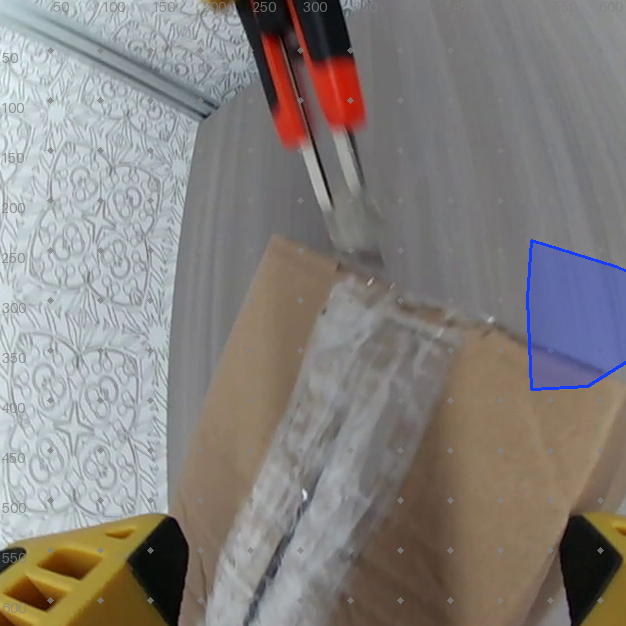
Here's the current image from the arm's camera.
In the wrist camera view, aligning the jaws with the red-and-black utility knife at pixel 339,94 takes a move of 0.8 centimeters left and 8.2 centimeters up.
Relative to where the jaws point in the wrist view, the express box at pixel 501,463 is 0.4 centimeters up.
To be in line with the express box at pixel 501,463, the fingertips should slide 3.1 centimeters right.
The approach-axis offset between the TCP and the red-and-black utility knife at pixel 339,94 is 7.9 centimeters.
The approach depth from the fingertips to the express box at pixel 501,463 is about 2.1 centimeters.
